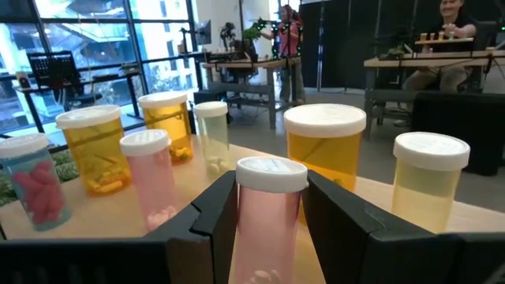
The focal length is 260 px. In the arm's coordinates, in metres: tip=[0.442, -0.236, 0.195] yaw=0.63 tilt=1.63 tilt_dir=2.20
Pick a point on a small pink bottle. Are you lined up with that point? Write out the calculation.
Small pink bottle: at (268, 221)
Going straight down, the gripper lands at: (279, 280)
Error right in the picture ≈ -0.005 m
Error up in the picture ≈ -0.021 m, ignoring height (the point only appears above the landing spot because of the viewpoint)
Picture right, in the arm's axes = (cos(yaw), sin(yaw)) = (cos(0.63), sin(0.63)) = (0.808, 0.589)
Picture up, in the arm's axes = (-sin(yaw), cos(yaw)) = (-0.589, 0.808)
Move = error right · picture right + error up · picture up = -0.005 · (0.808, 0.589) + (-0.021) · (-0.589, 0.808) = (0.008, -0.020) m
New position = tip + move = (0.442, -0.236) + (0.008, -0.020) = (0.450, -0.256) m
Length of the move = √(0.008² + (-0.020)²) = 0.022 m
Lined up (within 0.02 m)? 0.022 ≥ 0.02, so no
